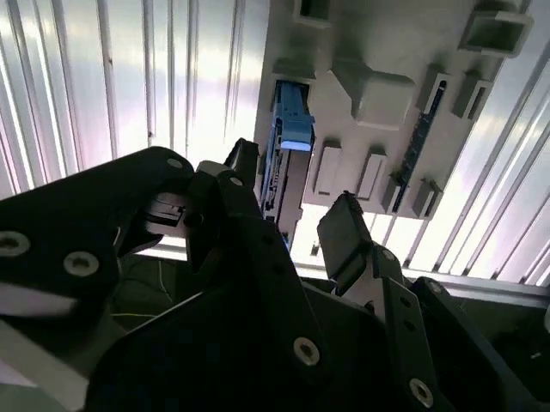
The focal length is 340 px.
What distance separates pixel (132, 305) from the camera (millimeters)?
About 1641 mm.

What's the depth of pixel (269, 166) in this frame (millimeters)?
The camera is 217 mm from pixel (269, 166).

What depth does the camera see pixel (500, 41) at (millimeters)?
Around 268 mm.

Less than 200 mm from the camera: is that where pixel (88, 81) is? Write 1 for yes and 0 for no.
0

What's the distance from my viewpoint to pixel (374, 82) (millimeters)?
Its depth is about 183 mm.

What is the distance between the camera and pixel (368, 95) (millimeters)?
Roughly 186 mm from the viewpoint.

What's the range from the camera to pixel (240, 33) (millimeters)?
Close to 306 mm.

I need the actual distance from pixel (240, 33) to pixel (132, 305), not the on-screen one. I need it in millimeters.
Estimated: 1618 mm.

